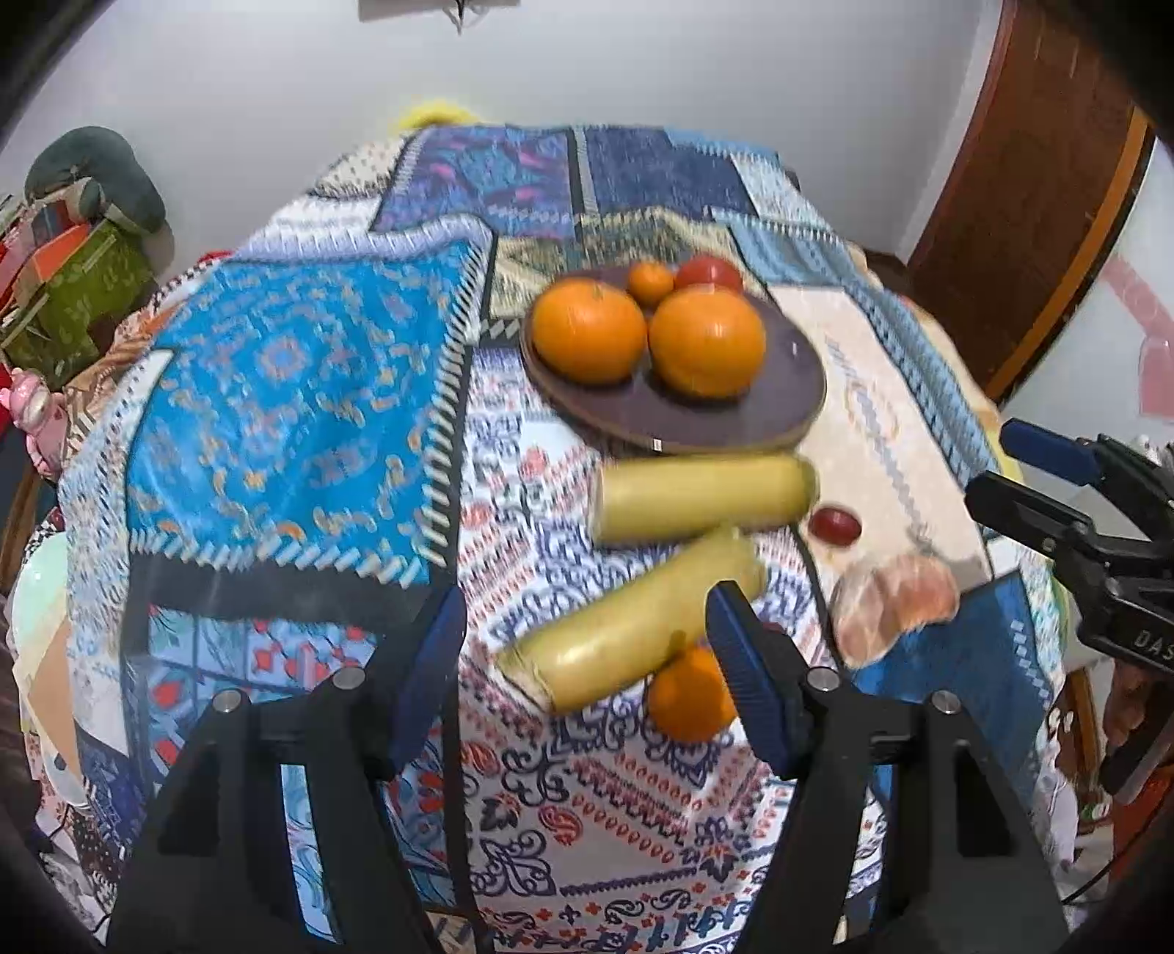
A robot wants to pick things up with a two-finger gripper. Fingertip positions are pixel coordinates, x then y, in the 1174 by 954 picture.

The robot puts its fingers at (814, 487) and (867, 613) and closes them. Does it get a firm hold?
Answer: No

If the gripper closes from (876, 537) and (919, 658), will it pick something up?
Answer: Yes

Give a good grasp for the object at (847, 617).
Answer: [[878, 545], [917, 648]]

